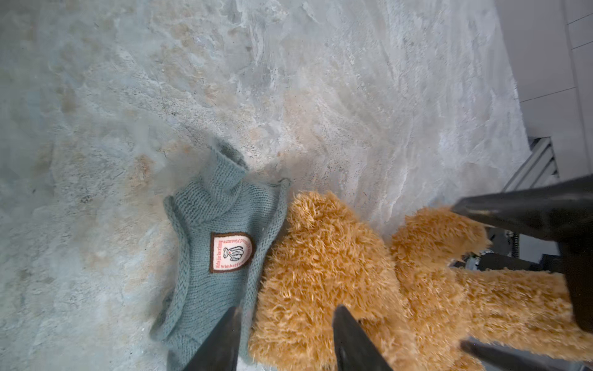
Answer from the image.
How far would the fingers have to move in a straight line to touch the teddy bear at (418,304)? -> 146 mm away.
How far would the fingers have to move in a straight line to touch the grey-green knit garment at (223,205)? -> 87 mm away.
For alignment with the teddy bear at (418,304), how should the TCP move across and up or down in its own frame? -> The gripper should go 116 mm to the right and 68 mm down.
